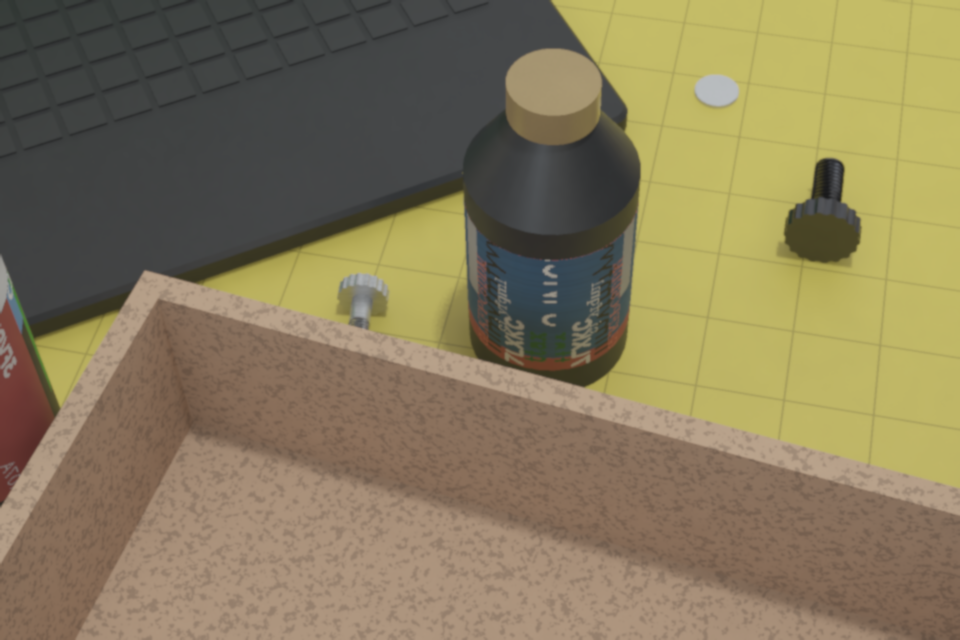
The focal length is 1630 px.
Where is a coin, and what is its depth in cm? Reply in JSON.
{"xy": [716, 91], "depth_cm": 68.7}
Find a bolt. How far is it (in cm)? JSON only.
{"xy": [362, 298], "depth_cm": 60.8}
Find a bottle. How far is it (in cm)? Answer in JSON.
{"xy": [551, 225], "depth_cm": 52.4}
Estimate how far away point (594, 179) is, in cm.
52.3
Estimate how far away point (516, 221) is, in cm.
52.6
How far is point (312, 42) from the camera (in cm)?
69.4
